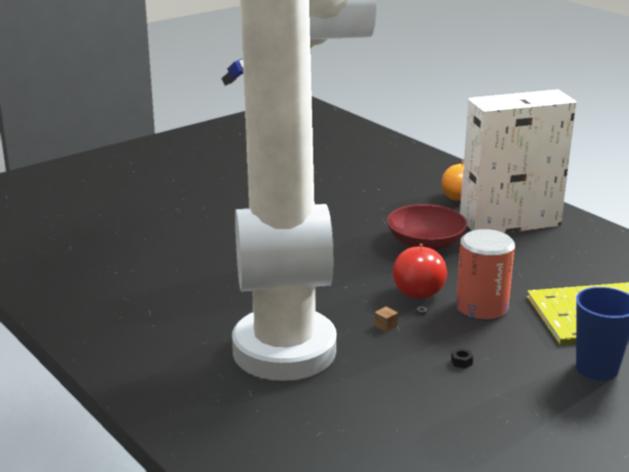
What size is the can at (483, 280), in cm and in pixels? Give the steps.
Physical size ≈ 12.5 cm
Edge pixels: (480, 320), (488, 231)
Size in the image = sqrt((488 - 480)^2 + (320 - 231)^2) = 89 px
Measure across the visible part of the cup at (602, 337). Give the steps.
Physical size ≈ 11.9 cm
Edge pixels: (602, 286), (602, 380)
Size in the image = 380 - 286 = 94 px
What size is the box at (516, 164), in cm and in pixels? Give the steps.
Physical size ≈ 22.7 cm
Edge pixels: (512, 231), (522, 93)
Size in the image = sqrt((522 - 512)^2 + (231 - 93)^2) = 138 px
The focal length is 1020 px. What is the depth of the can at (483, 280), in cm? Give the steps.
Distance = focal length * physical size / size in the image = 1020 * 12.5 / 89 = 143.3 cm
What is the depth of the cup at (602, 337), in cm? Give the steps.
Distance = focal length * physical size / size in the image = 1020 * 11.9 / 94 = 129.1 cm
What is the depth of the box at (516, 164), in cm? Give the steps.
Distance = focal length * physical size / size in the image = 1020 * 22.7 / 138 = 167.8 cm
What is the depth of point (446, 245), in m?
1.603
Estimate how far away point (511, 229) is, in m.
1.686
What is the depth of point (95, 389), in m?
1.289
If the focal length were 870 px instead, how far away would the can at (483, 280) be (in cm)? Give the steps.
Distance = focal length * physical size / size in the image = 870 * 12.5 / 89 = 122.2 cm
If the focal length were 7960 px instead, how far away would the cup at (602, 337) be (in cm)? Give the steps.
Distance = focal length * physical size / size in the image = 7960 * 11.9 / 94 = 1007.7 cm
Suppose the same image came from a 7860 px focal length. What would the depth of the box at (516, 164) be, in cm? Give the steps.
Distance = focal length * physical size / size in the image = 7860 * 22.7 / 138 = 1292.9 cm
